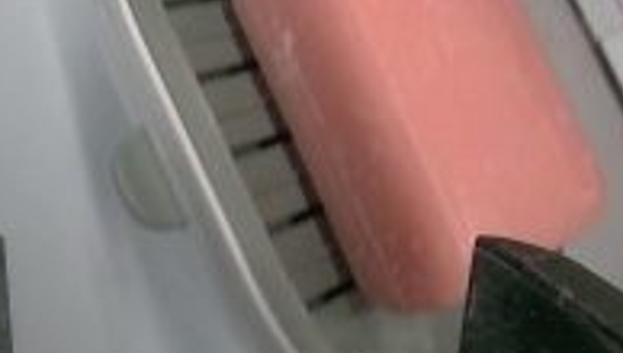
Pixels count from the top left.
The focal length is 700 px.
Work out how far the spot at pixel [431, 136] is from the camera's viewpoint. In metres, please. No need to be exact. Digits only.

0.13

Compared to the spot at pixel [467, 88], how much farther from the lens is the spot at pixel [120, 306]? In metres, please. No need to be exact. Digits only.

0.03

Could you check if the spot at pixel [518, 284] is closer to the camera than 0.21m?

Yes.

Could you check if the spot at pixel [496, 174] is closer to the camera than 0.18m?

Yes.

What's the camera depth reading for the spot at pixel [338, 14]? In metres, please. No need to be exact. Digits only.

0.13

